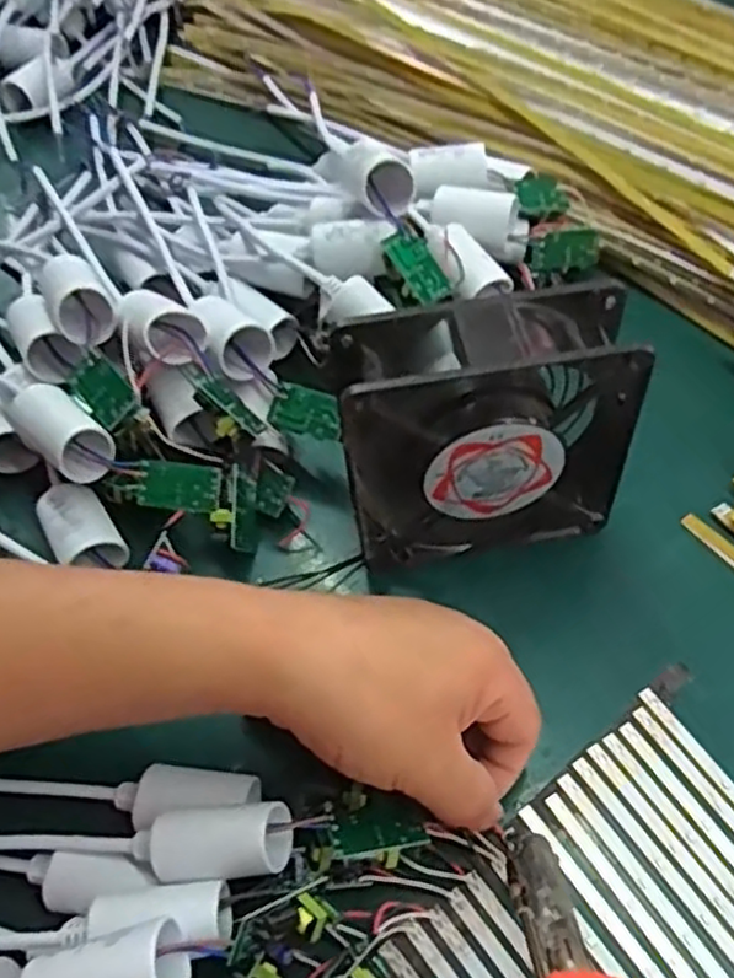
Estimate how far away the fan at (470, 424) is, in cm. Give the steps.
Endpoints: (340, 422), (654, 367)
Physical size: about 13.7 cm
Size in pixels = sqrt((654 - 340)^2 + (422 - 367)^2) = 319 px
Focal length: about 840 px
Depth = focal length * physical size / size in pixels = 840 * 13.7 / 319 = 36.1 cm
